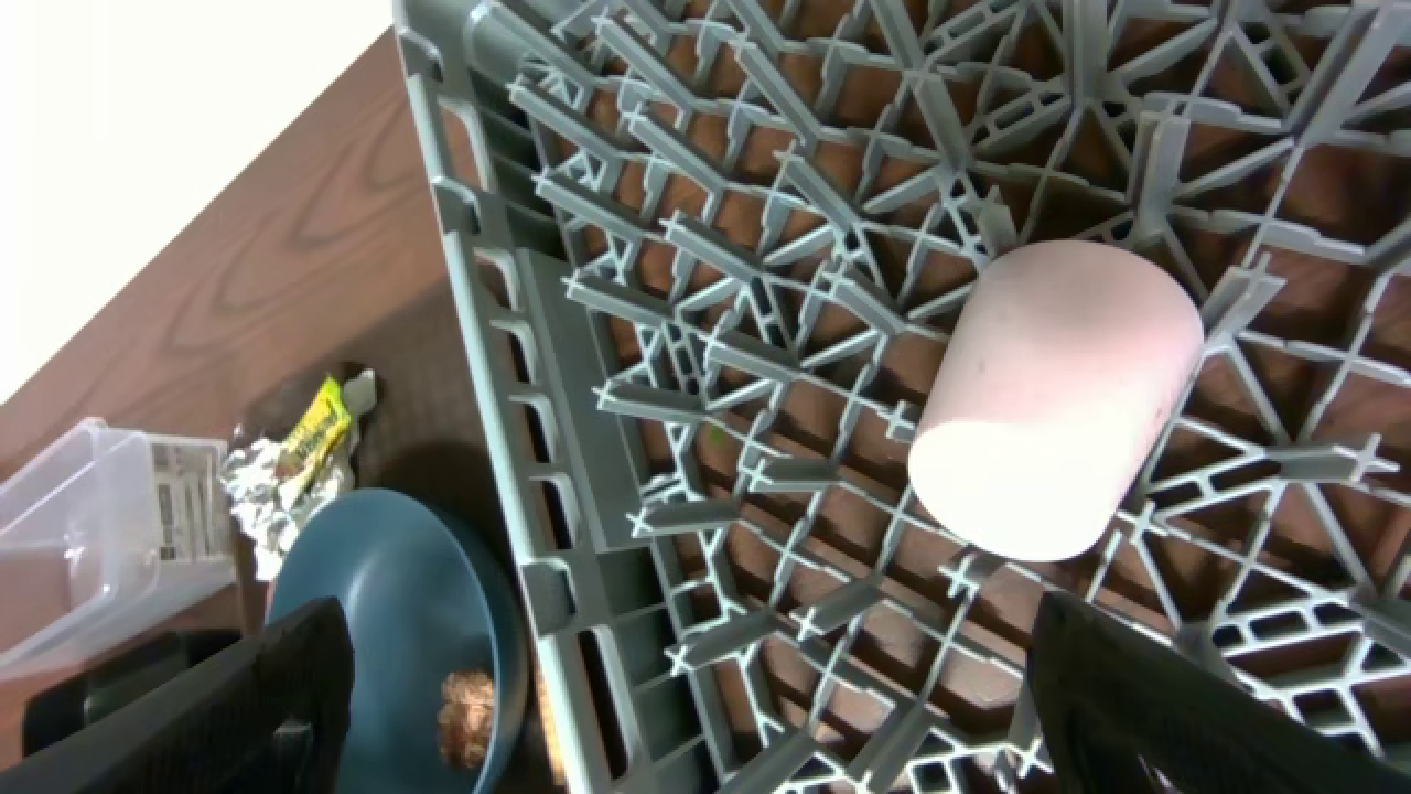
the pink cup measured length (m)	0.101
the pink cup depth from viewpoint (m)	0.204
